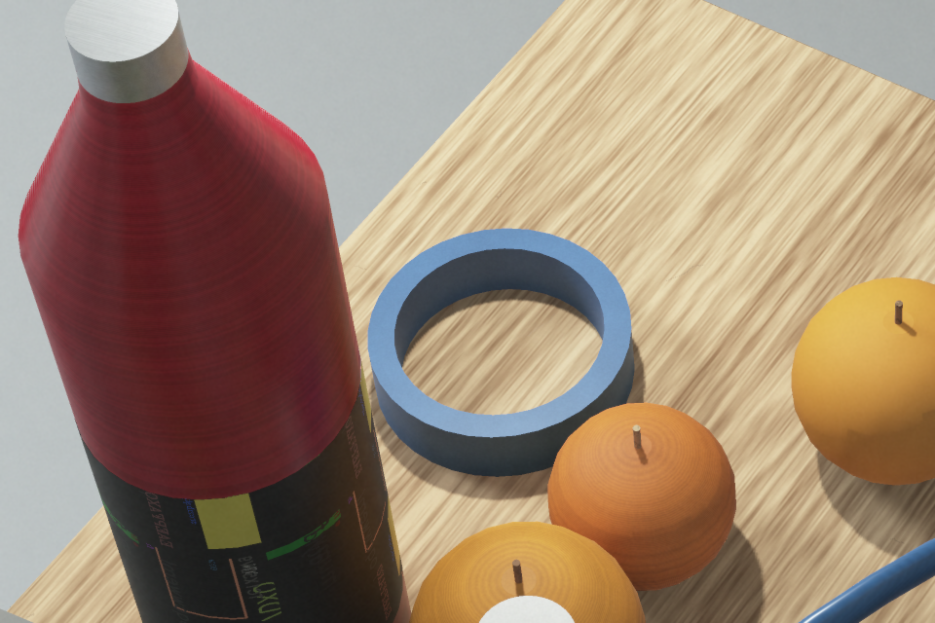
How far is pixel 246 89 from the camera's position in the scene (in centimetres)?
221.8

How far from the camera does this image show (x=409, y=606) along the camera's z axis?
0.989 meters

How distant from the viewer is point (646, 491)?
3.168ft

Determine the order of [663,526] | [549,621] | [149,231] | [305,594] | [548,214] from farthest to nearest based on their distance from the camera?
[548,214] > [663,526] > [305,594] > [549,621] > [149,231]

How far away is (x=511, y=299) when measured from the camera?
1.093m

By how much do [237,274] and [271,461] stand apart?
0.078m

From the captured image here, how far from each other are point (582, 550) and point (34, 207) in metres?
0.230

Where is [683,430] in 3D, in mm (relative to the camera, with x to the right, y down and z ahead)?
(72, 40, 980)

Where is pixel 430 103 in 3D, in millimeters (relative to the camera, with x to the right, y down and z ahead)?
(-28, -156, 2191)

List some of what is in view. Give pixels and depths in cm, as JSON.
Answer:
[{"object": "bottle", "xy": [207, 339], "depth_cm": 79.9}]

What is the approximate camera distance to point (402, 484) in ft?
3.428

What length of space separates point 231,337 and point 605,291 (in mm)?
283

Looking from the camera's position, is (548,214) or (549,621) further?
(548,214)

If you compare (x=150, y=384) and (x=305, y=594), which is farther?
(x=305, y=594)

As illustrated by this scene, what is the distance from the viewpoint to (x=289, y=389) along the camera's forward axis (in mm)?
833

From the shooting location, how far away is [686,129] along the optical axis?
1137 mm

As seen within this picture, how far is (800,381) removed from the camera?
100.1 centimetres

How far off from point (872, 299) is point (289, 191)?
0.879 feet
